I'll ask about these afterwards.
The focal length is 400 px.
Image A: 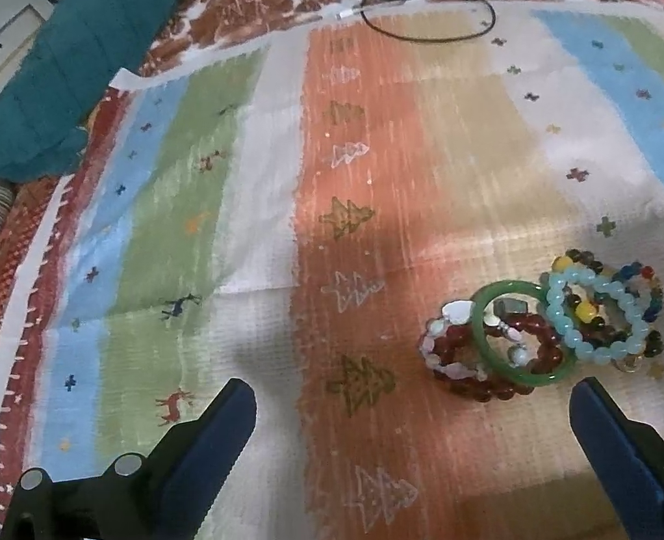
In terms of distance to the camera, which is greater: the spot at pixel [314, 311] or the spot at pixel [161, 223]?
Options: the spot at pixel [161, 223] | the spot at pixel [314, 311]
the spot at pixel [161, 223]
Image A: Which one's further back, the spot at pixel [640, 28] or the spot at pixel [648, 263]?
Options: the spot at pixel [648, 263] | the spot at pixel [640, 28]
the spot at pixel [640, 28]
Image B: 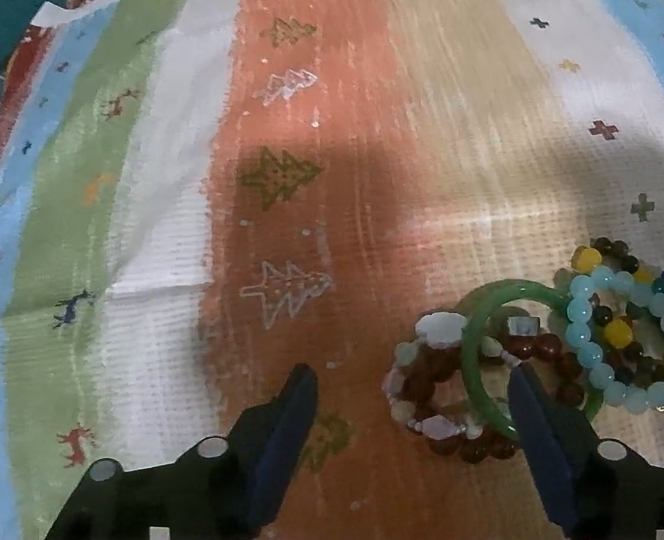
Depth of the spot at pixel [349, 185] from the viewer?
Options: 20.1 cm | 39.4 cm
20.1 cm
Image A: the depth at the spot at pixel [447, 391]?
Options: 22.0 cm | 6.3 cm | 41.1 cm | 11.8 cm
22.0 cm
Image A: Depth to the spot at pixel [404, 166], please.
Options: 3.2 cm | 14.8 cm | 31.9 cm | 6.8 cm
31.9 cm
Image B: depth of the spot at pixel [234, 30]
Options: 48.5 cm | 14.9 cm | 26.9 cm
26.9 cm
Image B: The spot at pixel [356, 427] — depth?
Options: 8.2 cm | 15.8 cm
15.8 cm
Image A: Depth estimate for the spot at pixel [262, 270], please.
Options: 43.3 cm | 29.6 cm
29.6 cm
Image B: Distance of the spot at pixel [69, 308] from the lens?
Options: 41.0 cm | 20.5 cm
20.5 cm
